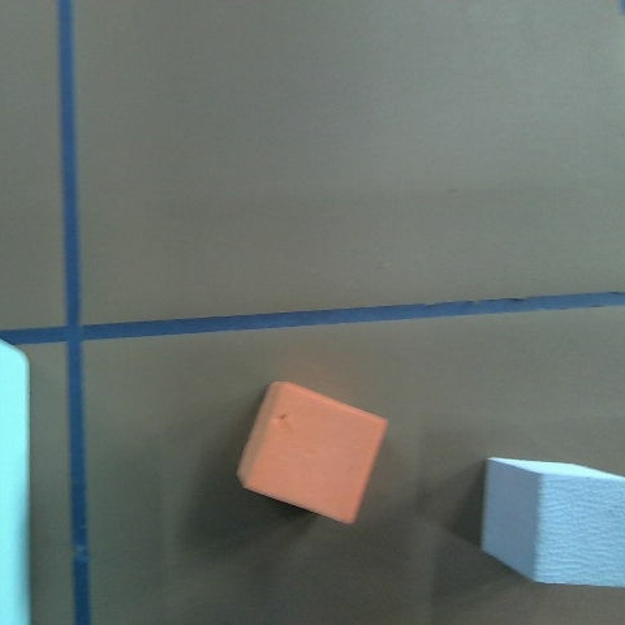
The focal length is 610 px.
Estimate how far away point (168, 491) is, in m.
0.39
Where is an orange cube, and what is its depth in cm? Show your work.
Position in the image: (313, 451)
Edge pixels: (292, 504), (330, 398)
Apparent span = sqrt((330 - 292)^2 + (504 - 398)^2) = 113 px
True span: about 6.1 cm
Depth = focal length * true span / apparent span = 610 * 6.1 / 113 = 32.9 cm
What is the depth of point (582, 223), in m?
0.42
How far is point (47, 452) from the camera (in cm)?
38.1
